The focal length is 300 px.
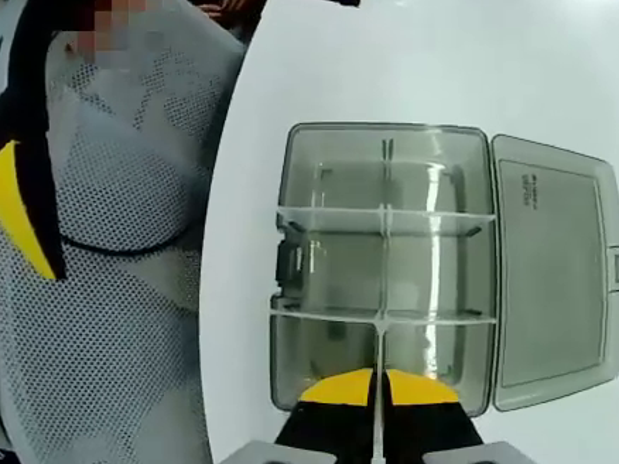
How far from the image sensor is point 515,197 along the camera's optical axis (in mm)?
144

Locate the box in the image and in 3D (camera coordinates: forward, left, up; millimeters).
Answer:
(317,177), at (206, -5, 38)

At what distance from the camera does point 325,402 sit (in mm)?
78

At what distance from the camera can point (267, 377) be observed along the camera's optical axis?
0.190 metres

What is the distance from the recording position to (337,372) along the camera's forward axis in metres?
0.180

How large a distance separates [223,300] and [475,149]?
7.77 inches

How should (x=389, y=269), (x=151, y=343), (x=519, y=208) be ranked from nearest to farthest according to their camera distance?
(x=519, y=208) → (x=389, y=269) → (x=151, y=343)

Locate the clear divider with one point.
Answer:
(382, 350)

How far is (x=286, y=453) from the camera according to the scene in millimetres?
56

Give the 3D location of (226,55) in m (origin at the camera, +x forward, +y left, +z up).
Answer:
(0.257, 0.091, 0.175)

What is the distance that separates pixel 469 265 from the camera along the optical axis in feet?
0.546

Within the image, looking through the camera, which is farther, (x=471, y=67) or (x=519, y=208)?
(x=471, y=67)

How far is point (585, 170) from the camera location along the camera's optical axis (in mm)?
140

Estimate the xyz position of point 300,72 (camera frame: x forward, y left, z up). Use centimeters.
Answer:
(23.3, 1.3, 13.7)

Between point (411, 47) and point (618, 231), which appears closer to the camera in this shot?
point (618, 231)

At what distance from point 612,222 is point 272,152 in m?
0.263

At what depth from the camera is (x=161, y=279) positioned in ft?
0.743

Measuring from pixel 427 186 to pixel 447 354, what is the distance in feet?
0.371

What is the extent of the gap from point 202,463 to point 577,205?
365 millimetres
